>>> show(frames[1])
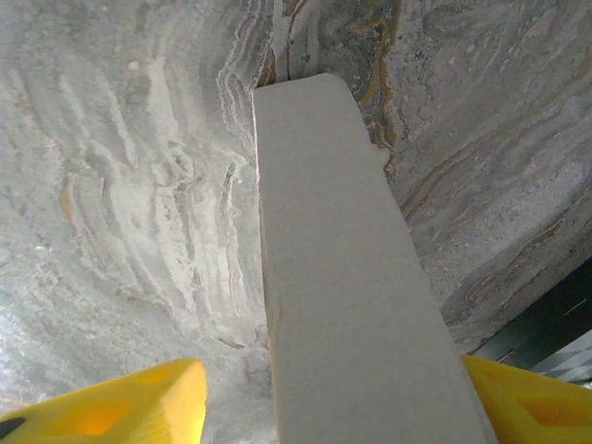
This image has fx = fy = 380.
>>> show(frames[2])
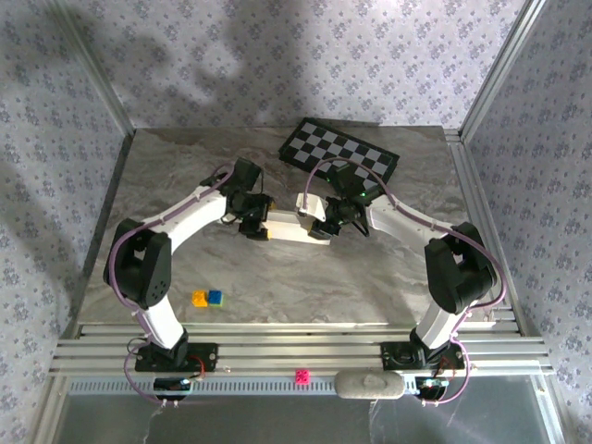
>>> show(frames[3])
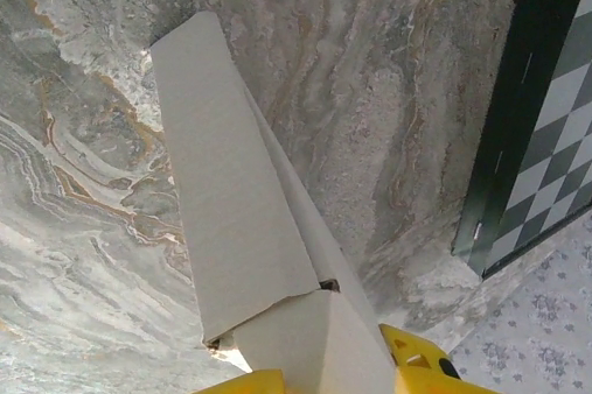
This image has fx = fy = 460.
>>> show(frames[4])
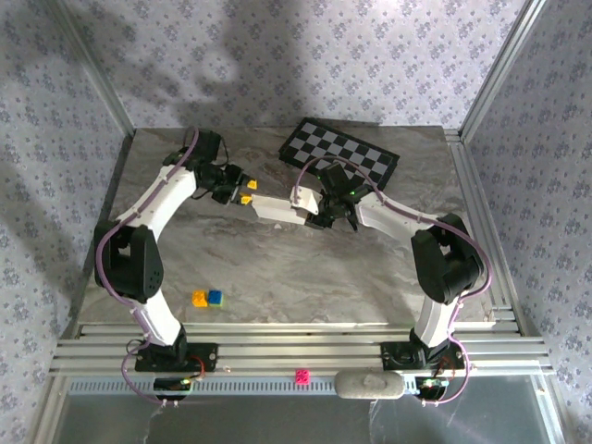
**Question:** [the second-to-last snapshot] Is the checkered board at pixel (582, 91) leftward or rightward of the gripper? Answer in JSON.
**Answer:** {"result": "right"}

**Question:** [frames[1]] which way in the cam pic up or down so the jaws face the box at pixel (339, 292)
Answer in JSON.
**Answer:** {"result": "up"}

